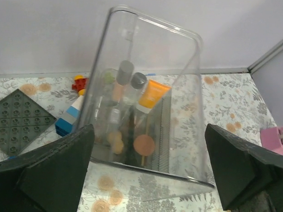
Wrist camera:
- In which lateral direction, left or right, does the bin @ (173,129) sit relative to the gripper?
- right
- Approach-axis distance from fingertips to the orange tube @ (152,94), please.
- 19.7 cm
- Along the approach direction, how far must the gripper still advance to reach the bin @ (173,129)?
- 14.5 cm
